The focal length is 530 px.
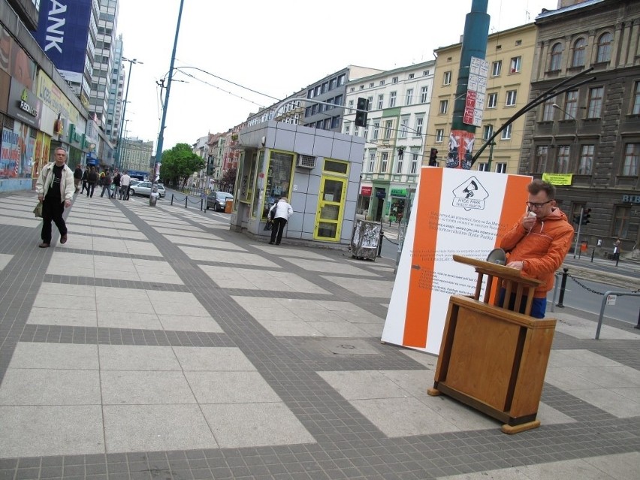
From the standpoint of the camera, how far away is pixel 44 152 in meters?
26.7

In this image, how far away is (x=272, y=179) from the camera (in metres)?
17.0

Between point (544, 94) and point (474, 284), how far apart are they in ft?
34.9

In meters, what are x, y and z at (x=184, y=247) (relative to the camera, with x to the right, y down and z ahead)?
(-3.33, 0.18, 12.90)

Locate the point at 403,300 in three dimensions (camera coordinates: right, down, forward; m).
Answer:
(1.04, 0.75, 6.59)

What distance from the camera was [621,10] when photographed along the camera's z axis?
36844 millimetres

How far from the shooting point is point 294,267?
12062 mm

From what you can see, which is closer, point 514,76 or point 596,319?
point 596,319

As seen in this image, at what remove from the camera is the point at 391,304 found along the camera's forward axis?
659cm

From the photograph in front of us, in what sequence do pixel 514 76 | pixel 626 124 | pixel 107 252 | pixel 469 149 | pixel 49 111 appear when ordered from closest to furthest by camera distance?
pixel 469 149, pixel 107 252, pixel 49 111, pixel 626 124, pixel 514 76

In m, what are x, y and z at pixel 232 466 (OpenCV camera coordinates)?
(-0.53, 1.37, 3.18)

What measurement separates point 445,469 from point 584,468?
112cm

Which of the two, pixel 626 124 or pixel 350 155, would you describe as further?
pixel 626 124

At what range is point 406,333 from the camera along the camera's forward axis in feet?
21.3

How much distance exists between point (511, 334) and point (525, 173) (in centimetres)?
4139

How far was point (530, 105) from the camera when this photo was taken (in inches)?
590

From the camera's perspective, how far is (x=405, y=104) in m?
56.9

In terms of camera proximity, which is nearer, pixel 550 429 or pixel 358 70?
pixel 550 429

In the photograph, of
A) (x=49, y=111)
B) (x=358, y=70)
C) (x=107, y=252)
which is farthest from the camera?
(x=358, y=70)

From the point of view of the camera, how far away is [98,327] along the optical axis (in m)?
5.46

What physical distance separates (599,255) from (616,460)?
37.1 metres

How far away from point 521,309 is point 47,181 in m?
8.34

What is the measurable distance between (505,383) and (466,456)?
33.1 inches
